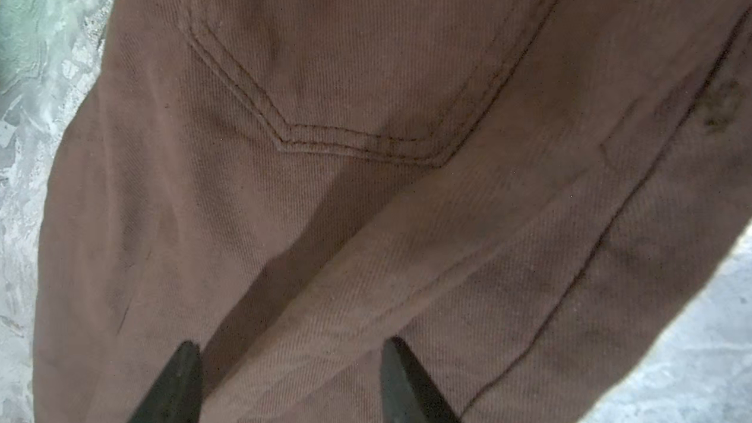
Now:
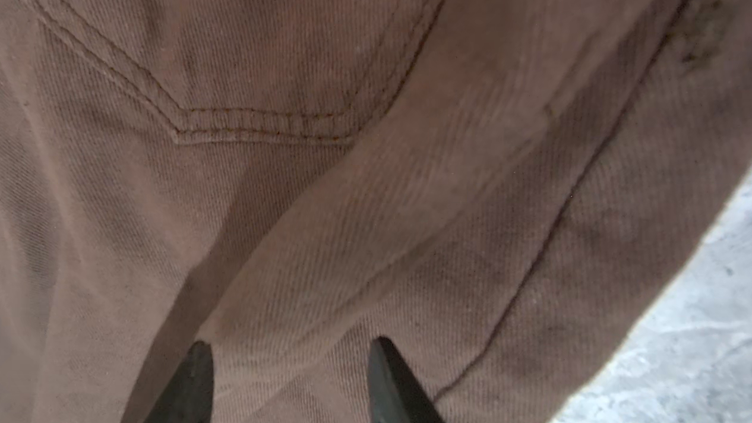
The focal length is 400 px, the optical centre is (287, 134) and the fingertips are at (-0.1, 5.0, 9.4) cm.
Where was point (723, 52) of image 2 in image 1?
[737, 121]
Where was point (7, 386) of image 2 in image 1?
[70, 356]
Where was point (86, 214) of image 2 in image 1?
[196, 200]
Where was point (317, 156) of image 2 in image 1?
[398, 172]
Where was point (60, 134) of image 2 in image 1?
[189, 133]
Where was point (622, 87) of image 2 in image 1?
[657, 139]
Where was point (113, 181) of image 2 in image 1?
[220, 176]
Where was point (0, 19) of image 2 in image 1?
[156, 39]
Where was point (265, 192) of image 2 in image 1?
[348, 197]
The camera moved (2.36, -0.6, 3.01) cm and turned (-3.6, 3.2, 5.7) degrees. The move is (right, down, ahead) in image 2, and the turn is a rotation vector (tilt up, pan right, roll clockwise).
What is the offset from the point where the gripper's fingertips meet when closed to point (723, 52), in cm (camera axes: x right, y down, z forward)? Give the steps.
Match in image 1: (737, 121)
Lens distortion: small
With the camera's turn undone = (737, 121) rotated by (3.6, -3.2, -5.7) degrees = (688, 56)
Disparity in x = 688 − 723 = -35 px
Pixels from centre = 688 − 287 = 401 px
Depth = (focal length × move right − pixels from centre × move ahead) ÷ disparity = (400 × 2.36 − 401 × 3.01) ÷ (-35) = (944 − 1207.01) ÷ (-35) = -263.01 ÷ (-35) = 7.5 cm
Right of the camera = (x − centre x) × depth ÷ focal length = (723 − 287) × 7.5 ÷ 400 = 8.2 cm
Down from the camera = (y − centre y) × depth ÷ focal length = (52 − 134) × 7.5 ÷ 400 = -1.5 cm
Offset = (right, down, depth) − fingertips = (8.2, -1.5, 7.5) − (-0.1, 5.0, 9.4) = (8.3, -6.5, -1.9) cm
Would closing now pinch that exact spot? no
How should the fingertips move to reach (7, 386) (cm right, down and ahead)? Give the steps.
Match in image 1: (70, 356)
Lens distortion: small
With the camera's turn undone = (70, 356) rotated by (3.6, -3.2, -5.7) degrees = (70, 351)
Disparity in x = 70 − 7 = 63 px
Pixels from centre = 70 − 287 = -217 px
Depth = (focal length × move right − pixels from centre × move ahead) ÷ disparity = (400 × 2.36 − (-217) × 3.01) ÷ 63 = (944 − (-653.17)) ÷ 63 = 1597.17 ÷ 63 = 25.4 cm
Right of the camera ≈ -17.7 cm
Down from the camera ≈ 15.0 cm
Offset = (right, down, depth) − fingertips = (-17.7, 15.0, 25.4) − (-0.1, 5.0, 9.4) = (-17.6, 10.0, 16.0) cm
Would closing now pinch that exact spot? no
